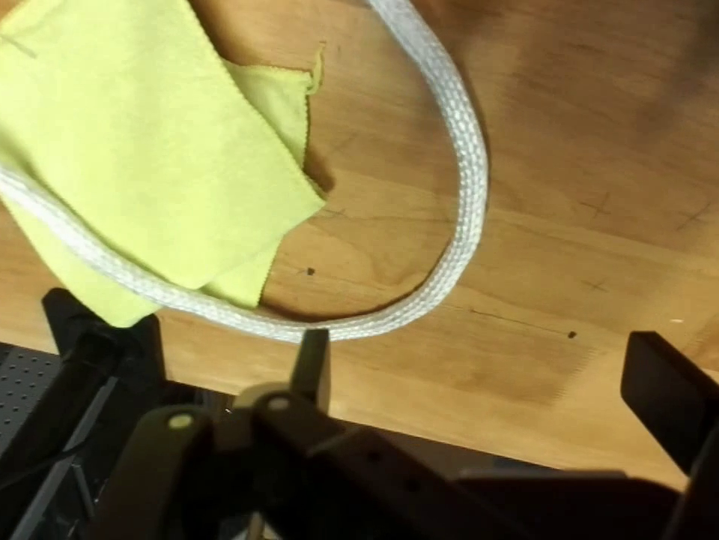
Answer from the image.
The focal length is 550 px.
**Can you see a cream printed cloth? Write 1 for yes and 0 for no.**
0

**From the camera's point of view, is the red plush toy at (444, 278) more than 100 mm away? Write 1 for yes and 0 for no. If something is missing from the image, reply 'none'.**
none

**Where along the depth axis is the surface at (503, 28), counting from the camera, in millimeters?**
212 mm

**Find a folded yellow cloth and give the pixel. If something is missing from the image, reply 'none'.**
(141, 135)

